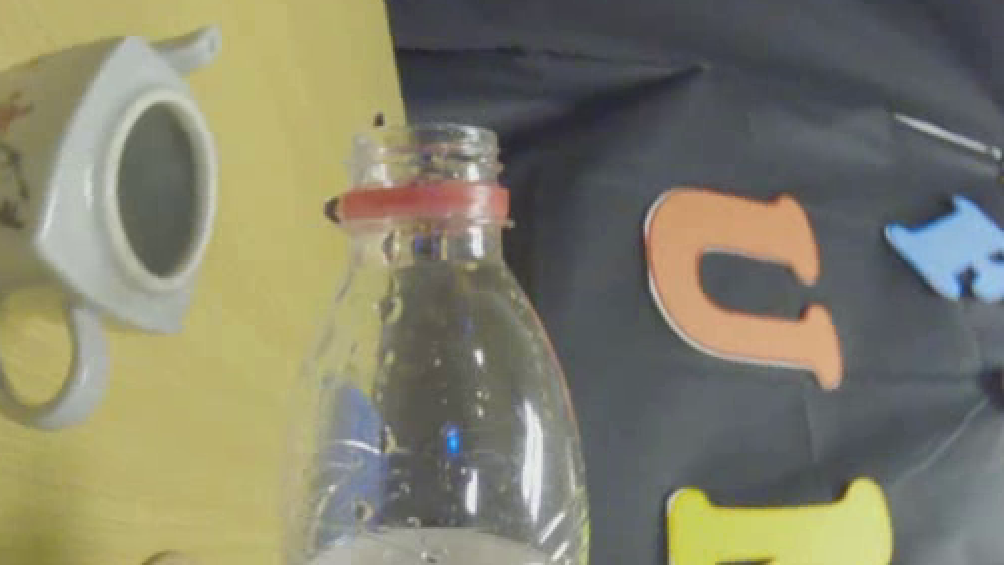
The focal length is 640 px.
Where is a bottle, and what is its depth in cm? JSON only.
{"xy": [433, 473], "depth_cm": 10.2}
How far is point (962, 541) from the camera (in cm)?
62.5
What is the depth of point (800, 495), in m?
0.651
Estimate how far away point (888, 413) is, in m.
0.728
